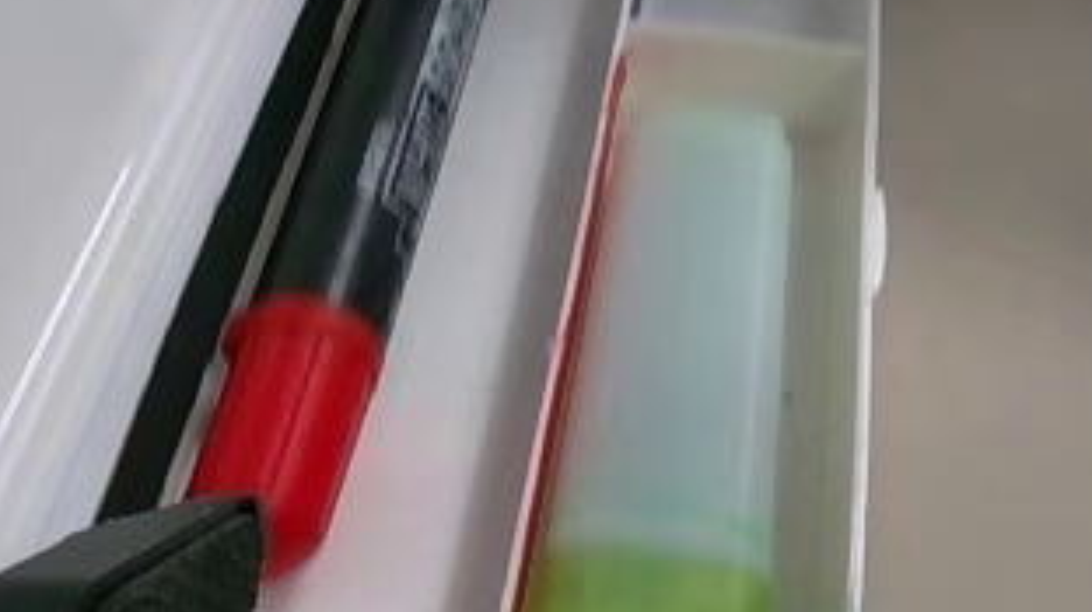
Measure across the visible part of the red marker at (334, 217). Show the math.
Physical span ≈ 1.6 cm
Edges: (288, 202), (414, 244)
Apparent span = √((414 - 288)² + (244 - 202)²) = 133 px
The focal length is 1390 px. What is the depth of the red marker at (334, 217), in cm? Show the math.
Distance from the camera = focal length × physical span / apparent span = 1390 × 1.6 / 133 = 16.7 cm
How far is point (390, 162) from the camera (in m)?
0.18
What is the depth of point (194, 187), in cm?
16.4
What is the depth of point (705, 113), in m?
0.20
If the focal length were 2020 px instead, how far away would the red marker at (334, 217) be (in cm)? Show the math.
Distance from the camera = focal length × physical span / apparent span = 2020 × 1.6 / 133 = 24.3 cm
